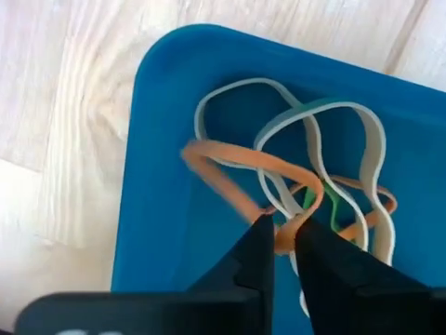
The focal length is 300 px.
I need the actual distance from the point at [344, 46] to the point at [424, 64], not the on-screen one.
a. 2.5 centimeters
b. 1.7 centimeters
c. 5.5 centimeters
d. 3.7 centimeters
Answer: d
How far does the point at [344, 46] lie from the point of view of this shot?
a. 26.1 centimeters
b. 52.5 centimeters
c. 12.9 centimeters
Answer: c
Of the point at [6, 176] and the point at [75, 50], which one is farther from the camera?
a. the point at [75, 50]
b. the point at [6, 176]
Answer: b
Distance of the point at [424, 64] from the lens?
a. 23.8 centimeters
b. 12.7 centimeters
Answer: b
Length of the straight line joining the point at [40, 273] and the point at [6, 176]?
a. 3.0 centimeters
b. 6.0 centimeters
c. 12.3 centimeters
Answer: b
